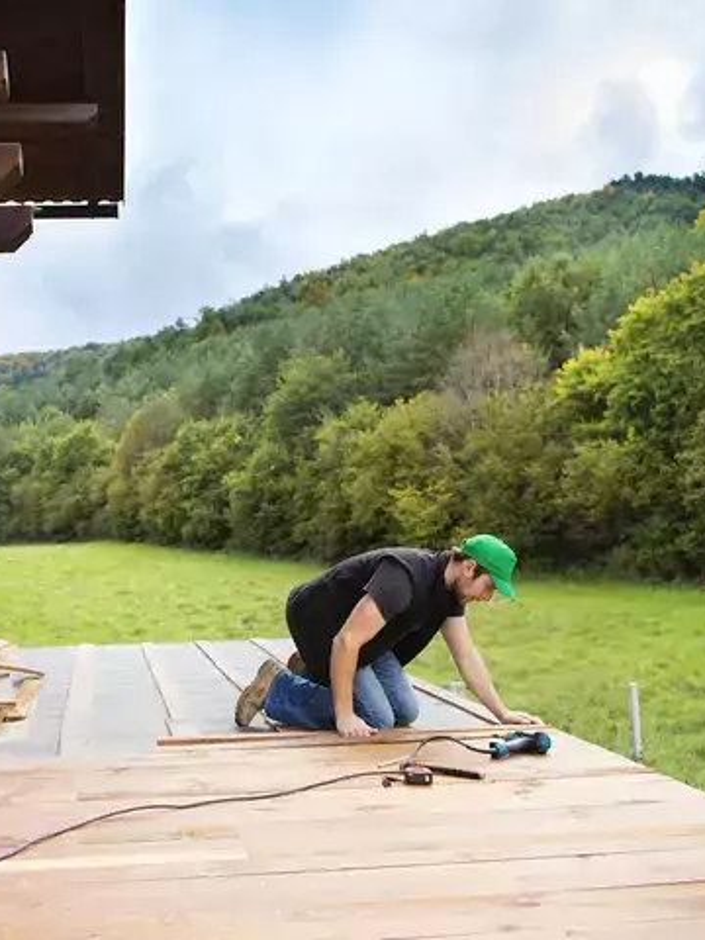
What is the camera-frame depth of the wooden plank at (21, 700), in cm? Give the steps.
Edges: (33, 678), (11, 722)
Actual size parallel to the image plane ≈ 23.0 cm
Apparent size = √((33 - 11)² + (722 - 678)²) = 49 px
Focal length ≈ 1070 px
Depth = focal length · actual size / apparent size = 1070 · 23.0 / 49 = 502.2 cm
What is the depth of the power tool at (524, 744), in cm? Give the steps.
Edges: (488, 747), (552, 742)
Actual size parallel to the image plane ≈ 21.9 cm
Apparent size = √((552 - 488)² + (747 - 742)²) = 64 px
Depth = focal length · actual size / apparent size = 1070 · 21.9 / 64 = 366.1 cm
